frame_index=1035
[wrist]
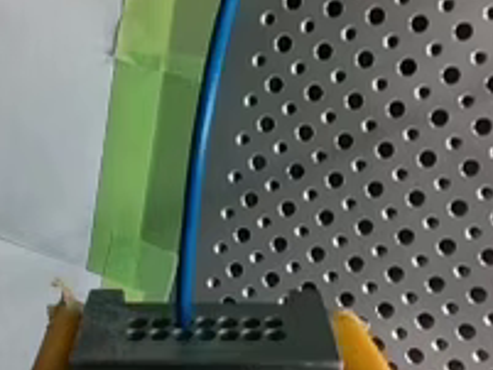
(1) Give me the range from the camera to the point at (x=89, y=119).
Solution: about 39.7 centimeters
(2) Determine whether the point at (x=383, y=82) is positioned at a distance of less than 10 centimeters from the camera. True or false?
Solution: false
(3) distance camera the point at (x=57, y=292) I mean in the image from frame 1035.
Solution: about 42.0 centimeters
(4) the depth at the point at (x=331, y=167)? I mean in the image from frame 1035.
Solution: about 37.6 centimeters
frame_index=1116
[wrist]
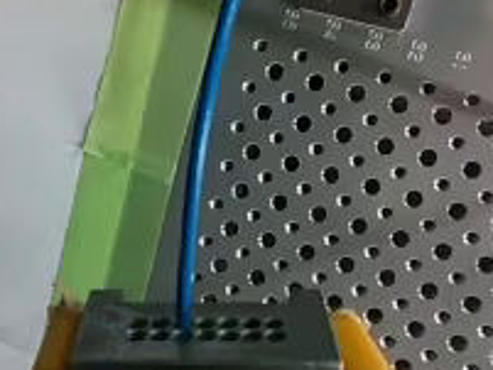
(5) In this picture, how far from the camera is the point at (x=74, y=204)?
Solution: about 38.6 centimeters
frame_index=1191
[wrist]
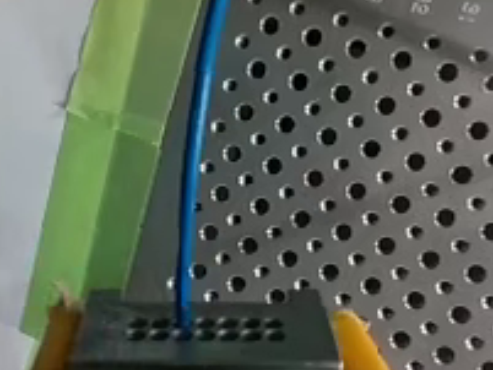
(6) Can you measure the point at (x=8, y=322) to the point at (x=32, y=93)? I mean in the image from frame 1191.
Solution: about 12.0 centimeters
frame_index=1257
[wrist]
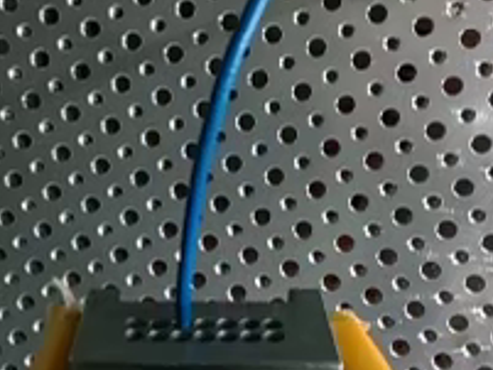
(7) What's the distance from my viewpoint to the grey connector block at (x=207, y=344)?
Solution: about 11.2 centimeters
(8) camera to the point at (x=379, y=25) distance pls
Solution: about 32.6 centimeters
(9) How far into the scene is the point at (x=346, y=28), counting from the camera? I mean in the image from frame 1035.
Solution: about 36.4 centimeters
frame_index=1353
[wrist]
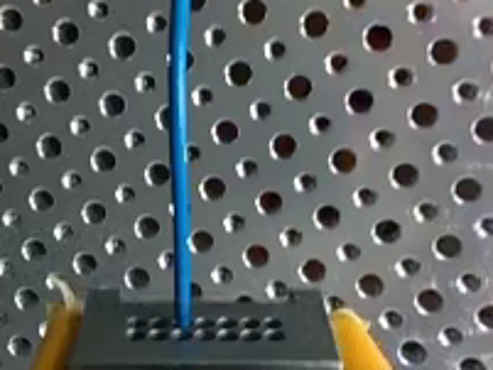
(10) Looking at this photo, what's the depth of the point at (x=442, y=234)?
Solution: about 24.8 centimeters
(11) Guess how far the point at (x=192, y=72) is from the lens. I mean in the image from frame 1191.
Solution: about 35.0 centimeters
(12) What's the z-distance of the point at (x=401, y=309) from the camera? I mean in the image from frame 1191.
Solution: about 34.3 centimeters
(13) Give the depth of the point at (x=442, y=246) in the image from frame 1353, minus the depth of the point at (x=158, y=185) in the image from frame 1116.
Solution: -12.5 centimeters
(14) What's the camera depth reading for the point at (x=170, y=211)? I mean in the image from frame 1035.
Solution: about 39.7 centimeters
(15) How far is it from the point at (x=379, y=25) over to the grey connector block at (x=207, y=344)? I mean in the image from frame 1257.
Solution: about 24.1 centimeters
